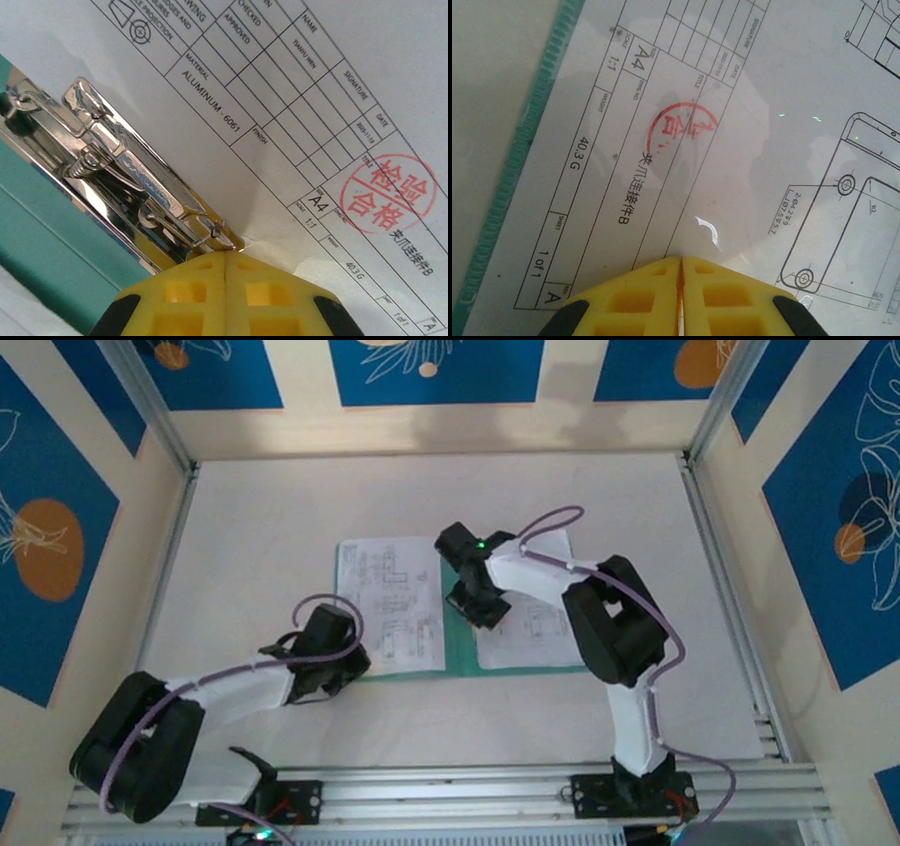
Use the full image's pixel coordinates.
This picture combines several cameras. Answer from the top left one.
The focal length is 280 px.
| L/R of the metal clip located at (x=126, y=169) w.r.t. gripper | Left. |
